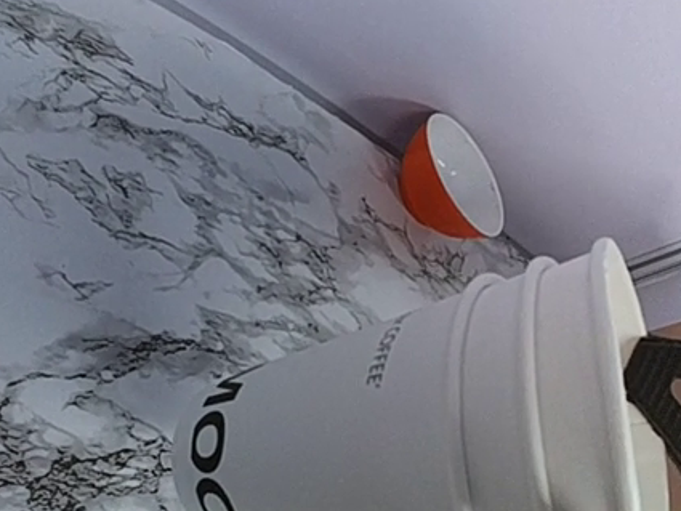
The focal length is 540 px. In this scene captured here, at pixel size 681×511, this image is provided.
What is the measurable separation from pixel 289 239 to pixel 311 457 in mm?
225

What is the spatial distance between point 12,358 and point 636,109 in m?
0.545

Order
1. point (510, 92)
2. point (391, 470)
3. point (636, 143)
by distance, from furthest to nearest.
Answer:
1. point (636, 143)
2. point (510, 92)
3. point (391, 470)

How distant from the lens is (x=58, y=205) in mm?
231

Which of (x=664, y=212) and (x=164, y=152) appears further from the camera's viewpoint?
(x=664, y=212)

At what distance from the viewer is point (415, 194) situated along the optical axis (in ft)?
1.450

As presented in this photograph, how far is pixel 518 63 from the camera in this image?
43.2cm

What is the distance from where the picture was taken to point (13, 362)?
189mm

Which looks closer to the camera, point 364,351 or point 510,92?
point 364,351

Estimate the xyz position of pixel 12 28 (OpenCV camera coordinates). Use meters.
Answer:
(-0.176, -0.126, 0.239)

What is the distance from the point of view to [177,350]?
0.252 m

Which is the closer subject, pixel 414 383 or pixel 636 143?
pixel 414 383

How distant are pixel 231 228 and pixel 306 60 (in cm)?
19.2

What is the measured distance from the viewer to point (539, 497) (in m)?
0.090

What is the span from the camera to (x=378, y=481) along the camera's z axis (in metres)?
0.113

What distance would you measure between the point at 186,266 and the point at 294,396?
15.4 centimetres

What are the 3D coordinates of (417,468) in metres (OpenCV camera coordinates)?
(0.016, 0.045, 0.107)

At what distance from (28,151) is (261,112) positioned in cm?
17.8

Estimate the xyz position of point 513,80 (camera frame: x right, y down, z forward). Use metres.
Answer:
(0.152, -0.158, 0.450)

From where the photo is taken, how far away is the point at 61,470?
7.33 inches

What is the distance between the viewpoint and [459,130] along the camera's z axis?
1.591 ft

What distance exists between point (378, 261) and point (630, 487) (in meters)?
0.330

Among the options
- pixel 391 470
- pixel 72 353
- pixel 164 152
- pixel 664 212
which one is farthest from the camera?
pixel 664 212
